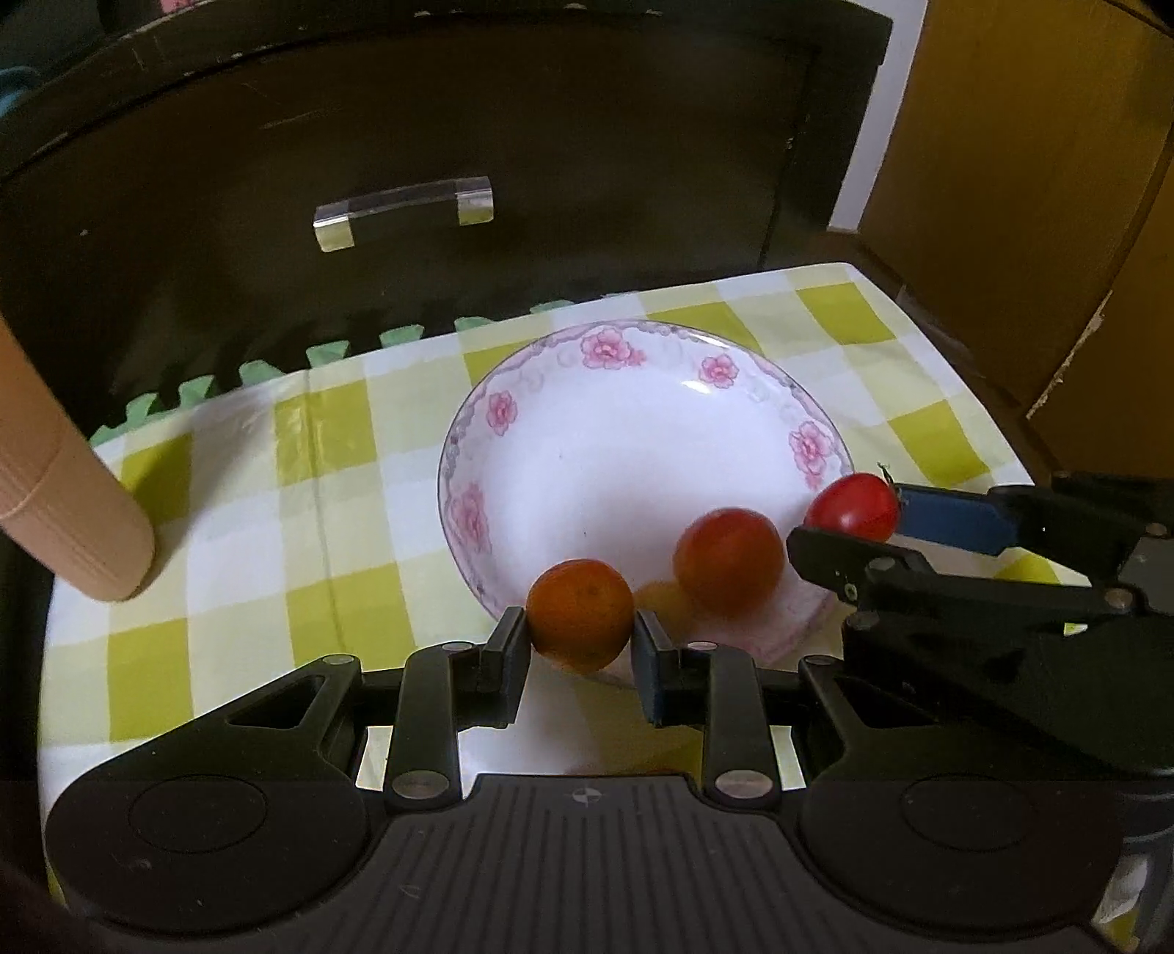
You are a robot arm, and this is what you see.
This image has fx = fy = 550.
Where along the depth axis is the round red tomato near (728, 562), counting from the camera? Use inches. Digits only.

7.6

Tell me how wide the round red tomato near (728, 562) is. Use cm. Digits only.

4.3

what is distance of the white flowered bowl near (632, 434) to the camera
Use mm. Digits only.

262

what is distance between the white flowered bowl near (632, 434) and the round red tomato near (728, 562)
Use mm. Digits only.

92

